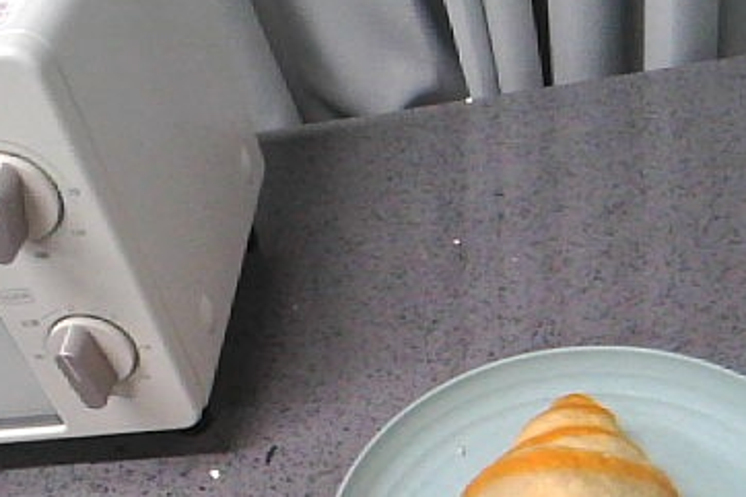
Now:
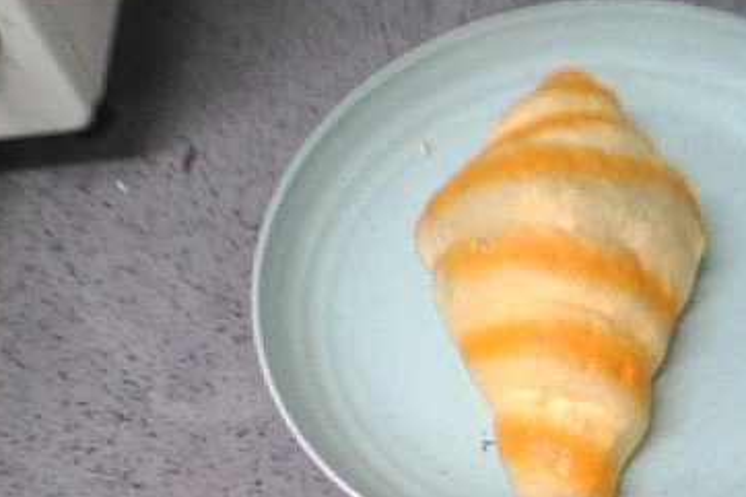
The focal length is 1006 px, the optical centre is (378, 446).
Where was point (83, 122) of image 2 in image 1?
[191, 423]
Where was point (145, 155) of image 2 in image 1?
[235, 451]
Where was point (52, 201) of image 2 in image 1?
[158, 484]
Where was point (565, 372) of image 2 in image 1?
out of view
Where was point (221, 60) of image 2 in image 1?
[301, 380]
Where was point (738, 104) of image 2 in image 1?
[711, 425]
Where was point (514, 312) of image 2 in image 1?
out of view
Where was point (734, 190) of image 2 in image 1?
[712, 490]
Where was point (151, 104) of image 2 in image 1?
[243, 411]
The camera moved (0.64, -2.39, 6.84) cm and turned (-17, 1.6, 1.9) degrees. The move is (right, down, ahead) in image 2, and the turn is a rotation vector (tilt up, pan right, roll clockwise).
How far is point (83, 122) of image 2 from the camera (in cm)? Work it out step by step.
Same point in image 1: (191, 423)
Lens distortion: small
Corrected for the turn = (191, 423) rotated by (17, -1.6, -1.9) degrees = (145, 119)
Disparity in x = 145 − 83 = 62 px
Pixels from centre = 145 − 378 = -233 px
Depth = (focal length × move right − pixels from centre × move ahead) ÷ disparity = (1006 × 0.64 − (-233) × 6.84) ÷ 62 = (643.84 − (-1593.72)) ÷ 62 = 2237.56 ÷ 62 = 36.1 cm
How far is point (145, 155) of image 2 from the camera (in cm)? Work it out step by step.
Same point in image 1: (235, 451)
Lens distortion: small
Corrected for the turn = (235, 451) rotated by (17, -1.6, -1.9) degrees = (194, 149)
Disparity in x = 194 − 145 = 49 px
Pixels from centre = 194 − 378 = -184 px
Depth = (focal length × move right − pixels from centre × move ahead) ÷ disparity = (1006 × 0.64 − (-184) × 6.84) ÷ 49 = (643.84 − (-1258.56)) ÷ 49 = 1902.4 ÷ 49 = 38.8 cm
